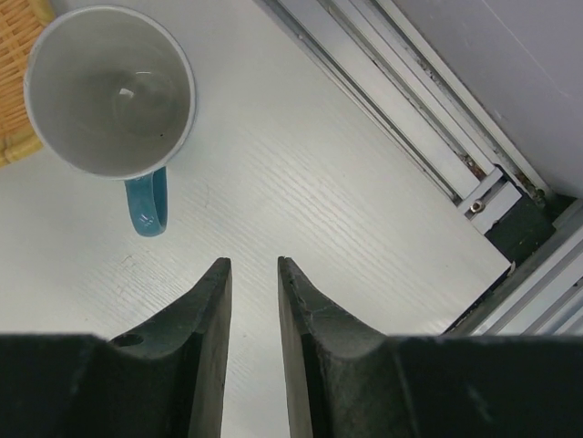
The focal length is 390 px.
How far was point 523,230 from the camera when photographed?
384mm

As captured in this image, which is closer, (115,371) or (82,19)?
(115,371)

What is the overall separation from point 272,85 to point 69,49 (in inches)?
5.69

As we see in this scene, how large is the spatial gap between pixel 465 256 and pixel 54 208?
0.344 m

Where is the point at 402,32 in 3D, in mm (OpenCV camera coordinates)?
(90, -153, 332)

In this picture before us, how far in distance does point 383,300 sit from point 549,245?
0.169 metres

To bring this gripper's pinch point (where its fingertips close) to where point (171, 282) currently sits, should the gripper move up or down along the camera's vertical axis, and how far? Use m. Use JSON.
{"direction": "down", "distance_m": 0.034}

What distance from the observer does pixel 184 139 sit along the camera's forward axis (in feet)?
0.634

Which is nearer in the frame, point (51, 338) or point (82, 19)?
point (51, 338)

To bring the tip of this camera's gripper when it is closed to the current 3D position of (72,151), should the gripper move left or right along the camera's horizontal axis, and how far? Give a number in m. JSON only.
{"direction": "left", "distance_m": 0.098}

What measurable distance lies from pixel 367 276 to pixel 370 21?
0.209m

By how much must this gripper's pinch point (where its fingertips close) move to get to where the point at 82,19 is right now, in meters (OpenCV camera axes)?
(-0.085, -0.112, 0.029)

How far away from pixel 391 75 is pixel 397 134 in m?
0.049

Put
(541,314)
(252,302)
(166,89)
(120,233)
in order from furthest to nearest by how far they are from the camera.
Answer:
(541,314)
(252,302)
(120,233)
(166,89)

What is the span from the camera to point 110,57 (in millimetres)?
235

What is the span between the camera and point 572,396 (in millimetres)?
33

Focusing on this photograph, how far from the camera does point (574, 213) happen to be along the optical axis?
389mm

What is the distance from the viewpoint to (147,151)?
243 millimetres

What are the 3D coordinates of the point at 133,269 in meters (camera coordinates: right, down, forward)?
(-0.127, 0.041, 0.306)

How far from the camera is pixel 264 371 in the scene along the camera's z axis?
348 millimetres

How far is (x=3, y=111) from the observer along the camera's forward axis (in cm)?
25.2

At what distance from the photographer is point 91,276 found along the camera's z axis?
30.1 cm

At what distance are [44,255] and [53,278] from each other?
2.0 centimetres

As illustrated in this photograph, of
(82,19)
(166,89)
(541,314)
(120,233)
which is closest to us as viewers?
(82,19)

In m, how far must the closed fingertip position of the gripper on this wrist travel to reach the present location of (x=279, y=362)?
0.228

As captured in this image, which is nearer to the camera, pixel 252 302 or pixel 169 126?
pixel 169 126

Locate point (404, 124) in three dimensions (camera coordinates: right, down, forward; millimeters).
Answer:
(96, -81, 347)
